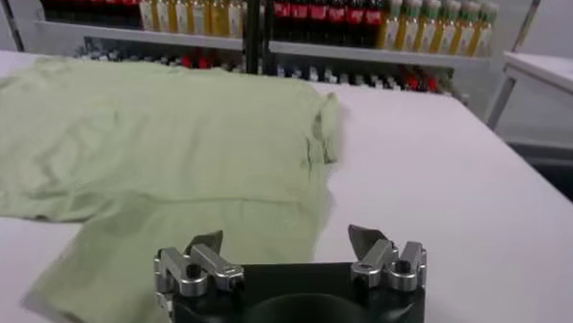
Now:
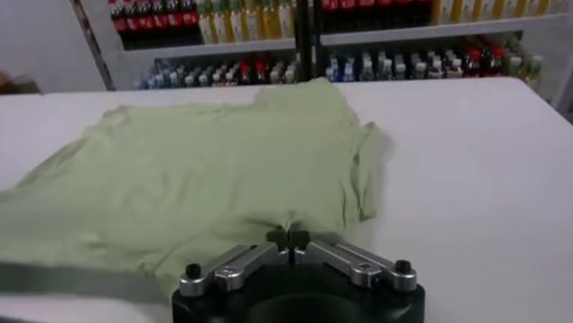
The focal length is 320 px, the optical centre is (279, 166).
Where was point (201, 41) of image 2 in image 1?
[140, 26]
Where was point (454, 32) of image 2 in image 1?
[395, 59]
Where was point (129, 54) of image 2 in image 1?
[51, 25]
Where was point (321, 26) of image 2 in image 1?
[271, 32]
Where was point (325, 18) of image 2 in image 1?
[276, 25]
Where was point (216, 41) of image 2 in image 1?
[157, 29]
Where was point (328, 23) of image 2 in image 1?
[279, 30]
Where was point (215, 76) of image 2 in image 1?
hidden
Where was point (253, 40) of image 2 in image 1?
[199, 34]
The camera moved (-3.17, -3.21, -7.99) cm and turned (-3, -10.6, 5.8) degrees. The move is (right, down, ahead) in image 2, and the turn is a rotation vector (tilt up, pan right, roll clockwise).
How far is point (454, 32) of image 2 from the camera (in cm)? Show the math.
In image 1: (395, 59)
Lens distortion: small
With the camera's turn undone = (395, 59) rotated by (3, 10.6, -5.8) degrees = (457, 14)
Parallax in y = 14 - 32 = -18 px
Pixels from centre = 14 - 166 = -152 px
Depth = (focal length * move down - pixels from centre * move ahead) / parallax = (320 * (-3.21) - (-152) * (-7.99)) / (-18) = (-1027.2 - 1214.48) / (-18) = -2241.68 / (-18) = 124.5 cm
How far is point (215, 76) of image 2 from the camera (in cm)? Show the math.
In image 1: hidden, so can't triangulate
Estimated depth ≈ 154.5 cm
